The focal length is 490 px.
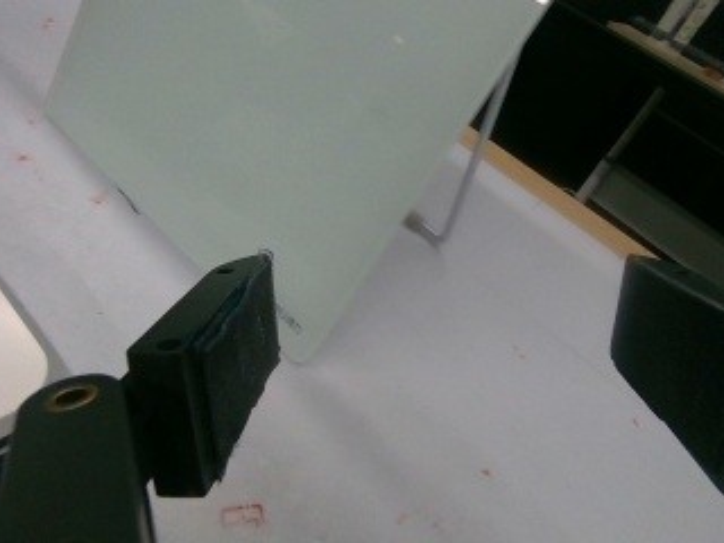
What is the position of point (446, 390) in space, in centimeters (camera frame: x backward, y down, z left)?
(-23.5, 5.7, -4.1)

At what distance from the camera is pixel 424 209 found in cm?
34.3

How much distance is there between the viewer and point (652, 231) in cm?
147.5

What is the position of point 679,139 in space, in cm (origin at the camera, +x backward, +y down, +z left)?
(-133.3, -38.2, -91.6)

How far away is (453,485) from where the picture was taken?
20.0 cm

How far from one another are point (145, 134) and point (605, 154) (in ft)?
5.010

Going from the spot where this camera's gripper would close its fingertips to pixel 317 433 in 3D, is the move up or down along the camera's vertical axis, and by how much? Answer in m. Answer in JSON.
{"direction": "down", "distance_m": 0.058}

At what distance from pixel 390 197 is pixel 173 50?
13.3 centimetres

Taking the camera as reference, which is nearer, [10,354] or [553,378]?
[10,354]

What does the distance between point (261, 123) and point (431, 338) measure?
0.134 meters

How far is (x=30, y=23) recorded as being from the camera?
35.4 centimetres

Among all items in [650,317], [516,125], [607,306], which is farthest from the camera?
[516,125]

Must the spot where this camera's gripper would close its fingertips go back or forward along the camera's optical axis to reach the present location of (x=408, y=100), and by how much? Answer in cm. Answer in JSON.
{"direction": "forward", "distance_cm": 7.2}

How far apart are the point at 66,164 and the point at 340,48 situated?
6.37 inches

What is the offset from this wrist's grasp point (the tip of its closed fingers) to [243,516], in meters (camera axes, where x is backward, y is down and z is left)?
(-0.058, 0.076, 0.059)

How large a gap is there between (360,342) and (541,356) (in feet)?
0.362

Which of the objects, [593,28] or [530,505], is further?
[593,28]

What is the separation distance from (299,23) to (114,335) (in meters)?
0.146

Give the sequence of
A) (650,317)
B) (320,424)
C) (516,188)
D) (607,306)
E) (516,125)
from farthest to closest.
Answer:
(516,125), (516,188), (607,306), (320,424), (650,317)

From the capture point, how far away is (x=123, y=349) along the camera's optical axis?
7.85 inches

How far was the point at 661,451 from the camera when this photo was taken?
251 mm

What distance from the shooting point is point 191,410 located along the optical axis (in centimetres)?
6.7

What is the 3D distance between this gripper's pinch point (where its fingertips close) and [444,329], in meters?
0.159

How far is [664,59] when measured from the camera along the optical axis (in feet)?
3.127

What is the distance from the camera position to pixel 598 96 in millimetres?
1413

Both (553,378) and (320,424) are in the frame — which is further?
(553,378)

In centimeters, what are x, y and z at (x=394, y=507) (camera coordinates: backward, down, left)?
(-18.6, 9.0, -1.3)
